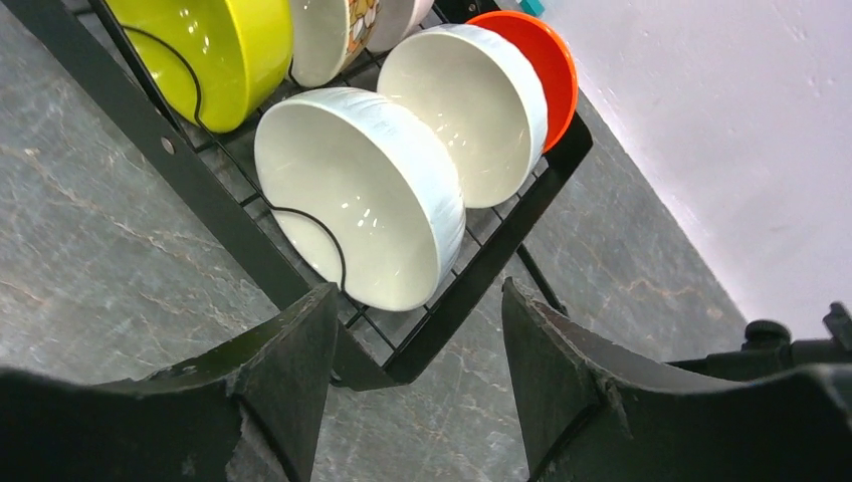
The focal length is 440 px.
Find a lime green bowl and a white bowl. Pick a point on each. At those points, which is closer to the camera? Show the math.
Lime green bowl: pixel (229, 35), depth ≈ 18.3 cm
White bowl: pixel (353, 161), depth ≈ 23.0 cm
Comparison: 18.3 < 23.0
Answer: lime green bowl
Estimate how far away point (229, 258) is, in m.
0.247
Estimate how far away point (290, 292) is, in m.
0.202
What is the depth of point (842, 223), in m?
0.476
